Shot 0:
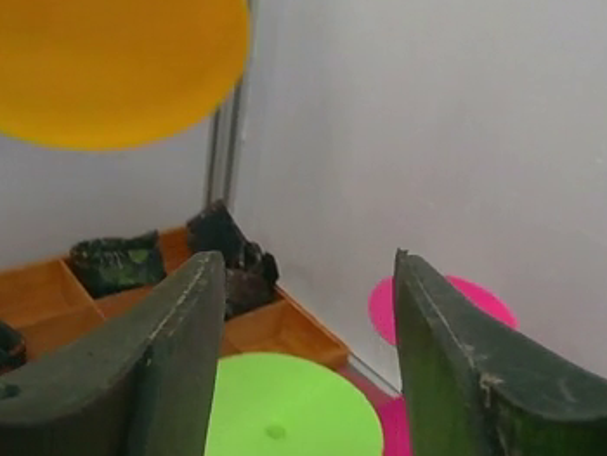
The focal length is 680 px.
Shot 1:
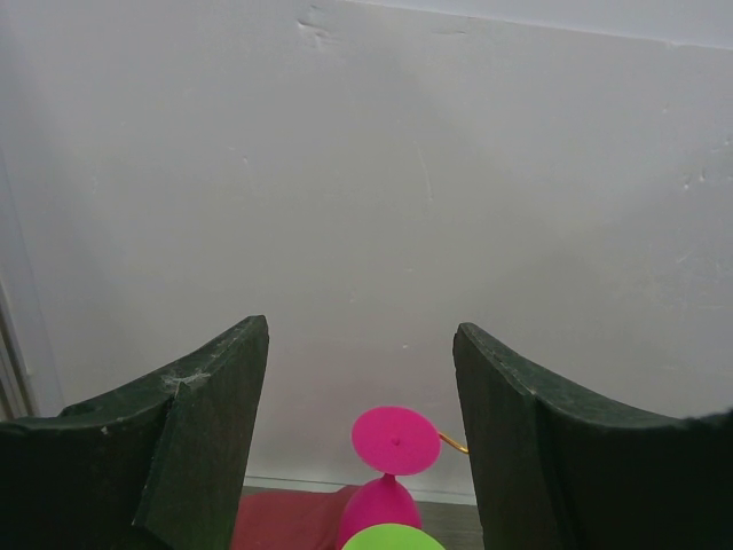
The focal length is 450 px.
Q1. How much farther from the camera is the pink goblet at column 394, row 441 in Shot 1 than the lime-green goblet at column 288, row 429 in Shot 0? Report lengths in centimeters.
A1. 13.1 cm.

